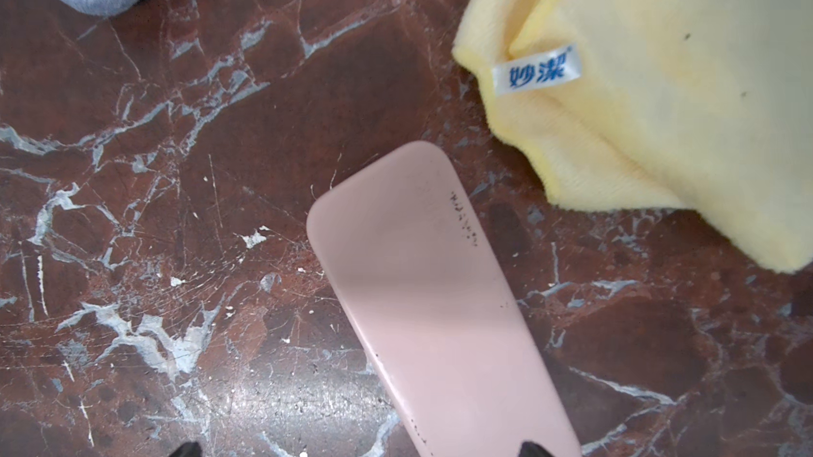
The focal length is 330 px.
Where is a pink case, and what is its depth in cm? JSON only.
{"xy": [441, 329], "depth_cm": 14.4}
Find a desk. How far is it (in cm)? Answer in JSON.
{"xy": [104, 229], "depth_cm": 17.8}
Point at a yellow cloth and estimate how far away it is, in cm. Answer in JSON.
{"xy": [658, 130], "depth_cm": 13.1}
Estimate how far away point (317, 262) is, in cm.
17.4
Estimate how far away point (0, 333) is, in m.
0.191
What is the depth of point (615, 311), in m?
0.168
